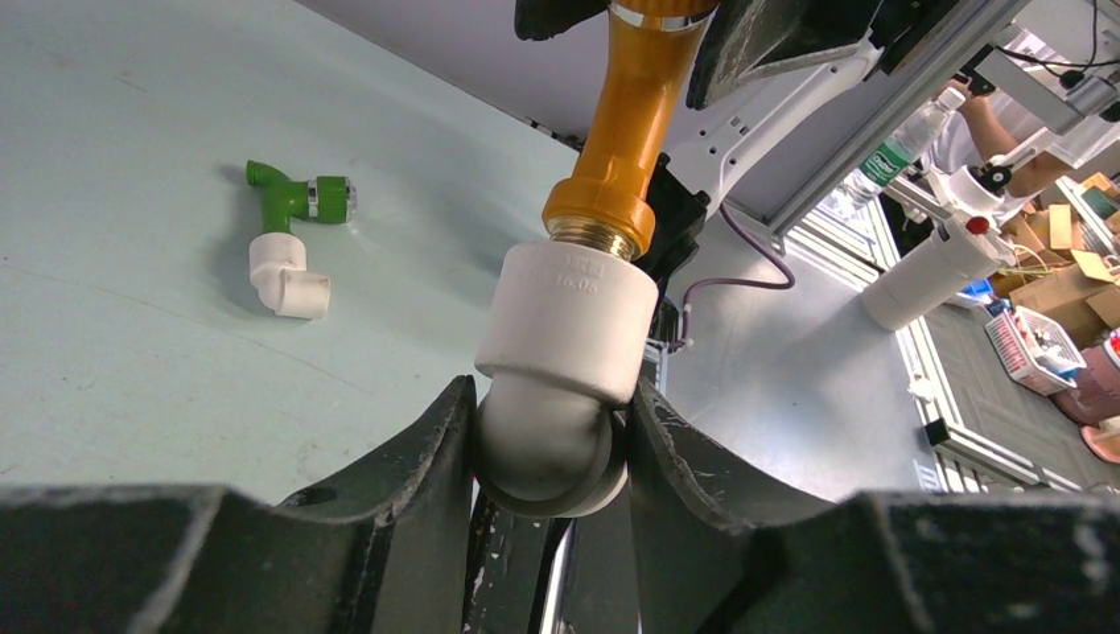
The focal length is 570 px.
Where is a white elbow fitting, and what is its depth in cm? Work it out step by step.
Position in the image: (293, 291)
Edge pixels: (250, 276), (322, 276)
Apparent size = 322 - 250 = 72 px
Physical size: about 4.7 cm
Depth = focal length * physical size / apparent size = 570 * 4.7 / 72 = 37.2 cm
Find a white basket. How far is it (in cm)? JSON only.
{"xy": [1028, 373], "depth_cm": 303.1}
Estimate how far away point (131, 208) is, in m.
0.408
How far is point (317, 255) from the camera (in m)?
0.456
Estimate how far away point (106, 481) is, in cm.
30.7
